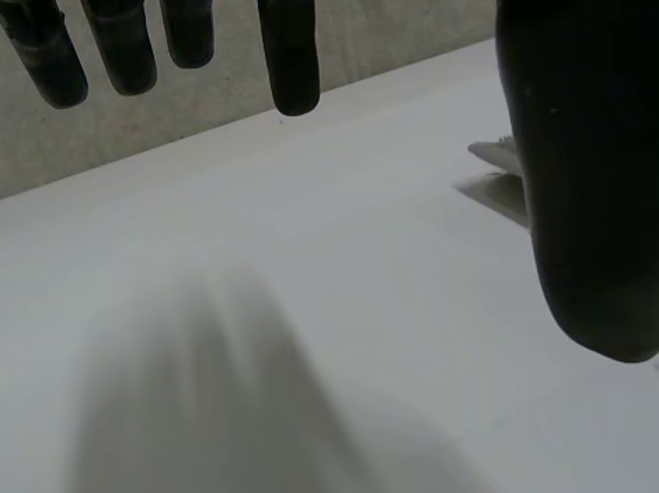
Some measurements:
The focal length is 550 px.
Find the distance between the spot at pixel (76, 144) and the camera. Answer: About 59.5 centimeters.
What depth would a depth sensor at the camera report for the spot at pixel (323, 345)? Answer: About 25.9 centimeters.
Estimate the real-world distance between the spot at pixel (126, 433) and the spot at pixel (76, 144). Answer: About 45.5 centimeters.
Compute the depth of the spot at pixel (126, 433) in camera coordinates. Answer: About 23.4 centimeters.
